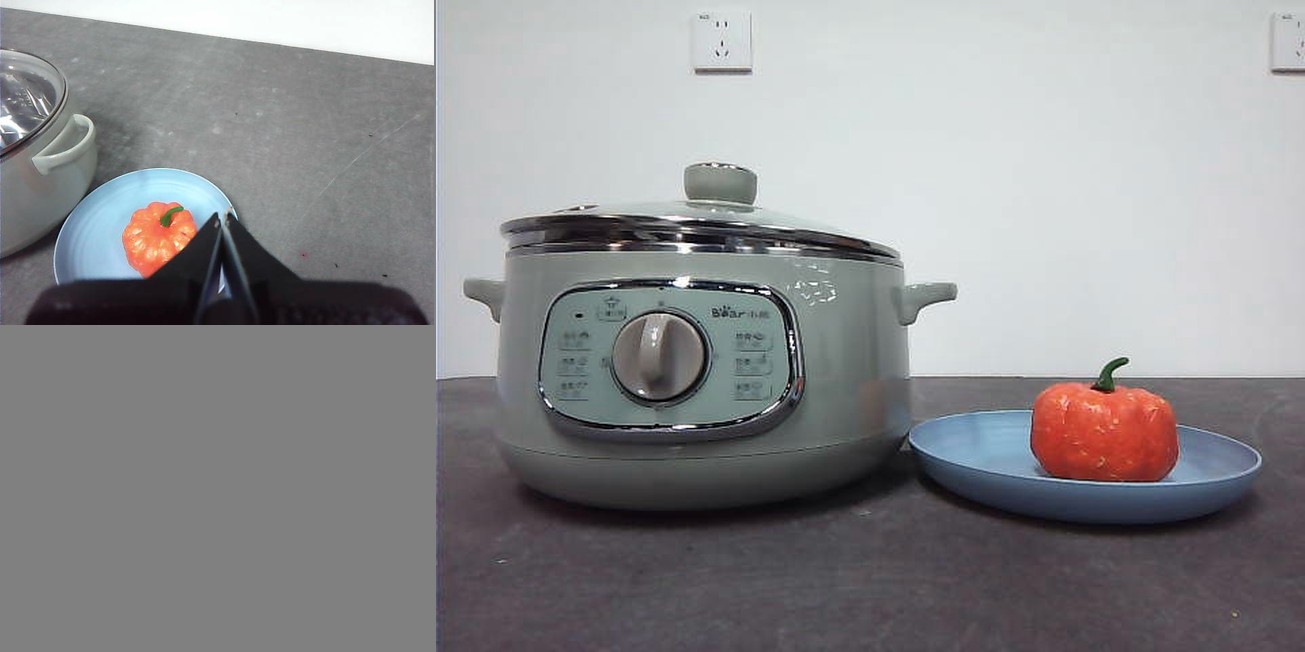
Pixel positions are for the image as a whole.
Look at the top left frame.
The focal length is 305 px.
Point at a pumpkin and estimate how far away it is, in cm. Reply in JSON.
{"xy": [159, 235], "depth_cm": 30.2}
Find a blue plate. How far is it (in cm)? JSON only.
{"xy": [92, 233], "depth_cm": 36.0}
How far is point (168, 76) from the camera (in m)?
0.61
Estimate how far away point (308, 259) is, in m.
0.35
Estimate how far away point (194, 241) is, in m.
0.10
